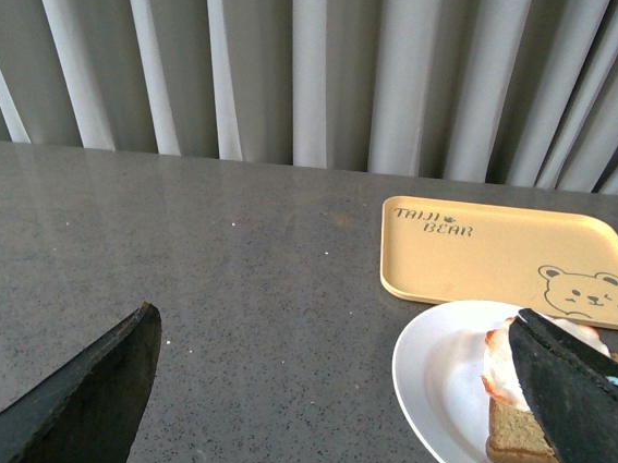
the plate at 435,379 depth (cm) = 37.6
the spot at pixel 455,428 z-depth (cm) = 34.4
relative depth the spot at pixel 10,179 wrt the spot at pixel 572,27 (cm) = 12.3
the spot at pixel 304,175 z-depth (cm) = 73.9
the spot at pixel 504,142 range from camera (cm) = 70.6
the spot at pixel 25,45 z distance from camera (cm) = 71.8
depth at the spot at pixel 247,317 (cm) = 44.3
